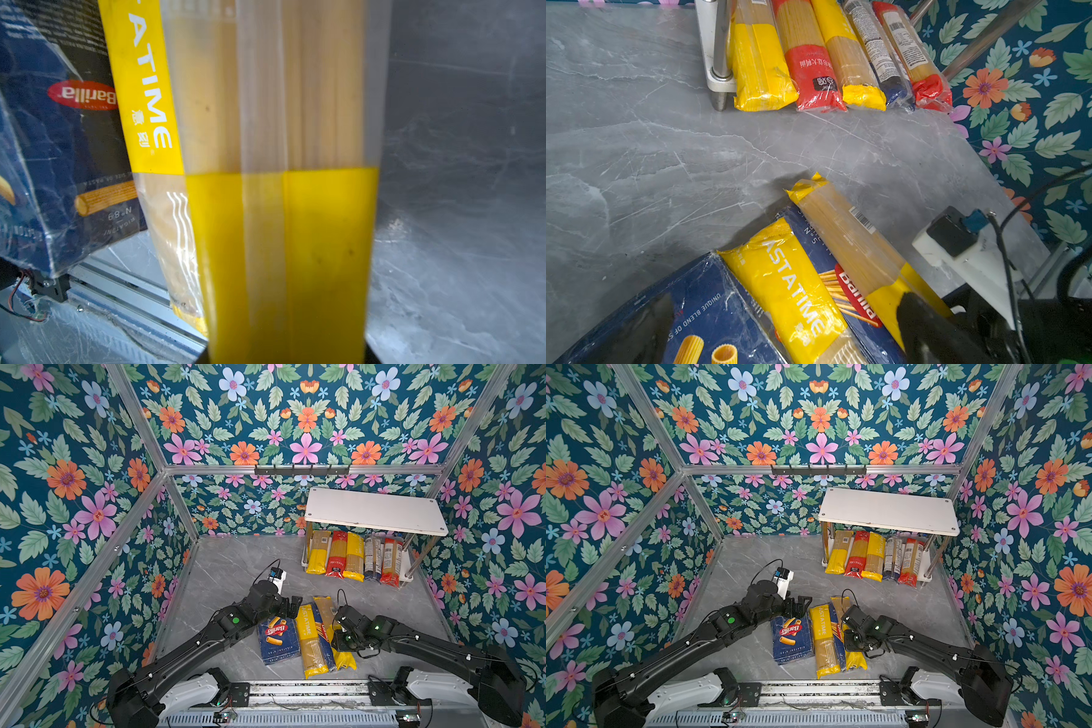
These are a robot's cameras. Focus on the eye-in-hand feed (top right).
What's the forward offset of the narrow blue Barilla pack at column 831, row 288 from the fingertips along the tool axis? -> 13.2 cm
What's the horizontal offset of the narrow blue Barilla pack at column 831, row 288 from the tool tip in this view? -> 5.1 cm right
